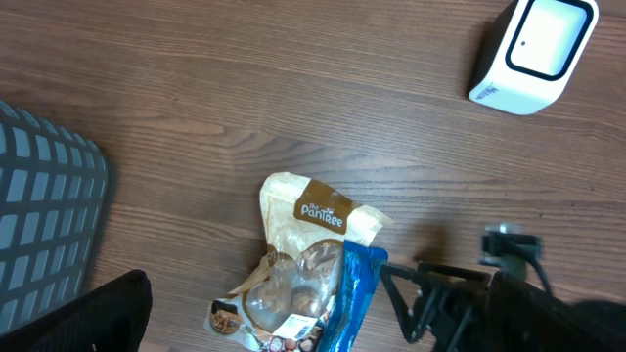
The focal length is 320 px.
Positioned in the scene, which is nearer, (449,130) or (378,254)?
(378,254)

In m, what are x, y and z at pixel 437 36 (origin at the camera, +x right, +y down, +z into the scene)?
(0.166, -0.191, 0.428)

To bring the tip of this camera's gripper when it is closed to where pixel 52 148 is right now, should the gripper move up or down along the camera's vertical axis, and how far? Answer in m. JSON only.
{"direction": "up", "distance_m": 0.060}

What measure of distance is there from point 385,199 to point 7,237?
36.8cm

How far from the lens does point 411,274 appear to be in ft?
0.990

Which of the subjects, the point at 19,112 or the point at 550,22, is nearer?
the point at 19,112

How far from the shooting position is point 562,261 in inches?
16.23

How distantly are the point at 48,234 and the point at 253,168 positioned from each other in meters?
0.215

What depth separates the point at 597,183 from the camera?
420 millimetres

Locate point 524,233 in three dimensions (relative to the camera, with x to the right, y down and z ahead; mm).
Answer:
(276, 73, 414)

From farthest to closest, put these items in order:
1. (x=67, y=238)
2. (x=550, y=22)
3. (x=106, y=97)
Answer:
(x=106, y=97) → (x=550, y=22) → (x=67, y=238)

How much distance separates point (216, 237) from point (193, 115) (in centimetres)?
15.9

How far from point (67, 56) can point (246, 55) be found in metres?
0.235

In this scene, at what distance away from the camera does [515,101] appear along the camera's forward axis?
0.389 metres

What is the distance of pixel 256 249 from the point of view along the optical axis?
0.402 m

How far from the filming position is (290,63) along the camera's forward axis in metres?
0.420

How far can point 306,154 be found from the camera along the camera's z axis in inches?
16.21

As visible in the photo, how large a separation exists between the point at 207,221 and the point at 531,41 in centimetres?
43.6

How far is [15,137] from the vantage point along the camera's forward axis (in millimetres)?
236

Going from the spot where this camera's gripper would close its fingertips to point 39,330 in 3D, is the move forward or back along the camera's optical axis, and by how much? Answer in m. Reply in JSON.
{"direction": "back", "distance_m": 0.034}

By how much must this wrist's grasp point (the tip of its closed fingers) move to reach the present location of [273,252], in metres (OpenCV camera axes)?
(-0.045, 0.050, 0.258)

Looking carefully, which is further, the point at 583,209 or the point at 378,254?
the point at 583,209

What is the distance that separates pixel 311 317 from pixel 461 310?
16.8cm

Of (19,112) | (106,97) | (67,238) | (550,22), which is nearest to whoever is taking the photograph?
(19,112)

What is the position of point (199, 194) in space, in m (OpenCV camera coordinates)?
(-0.148, 0.021, 0.405)

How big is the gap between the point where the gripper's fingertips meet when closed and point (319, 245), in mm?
272

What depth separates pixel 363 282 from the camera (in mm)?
366
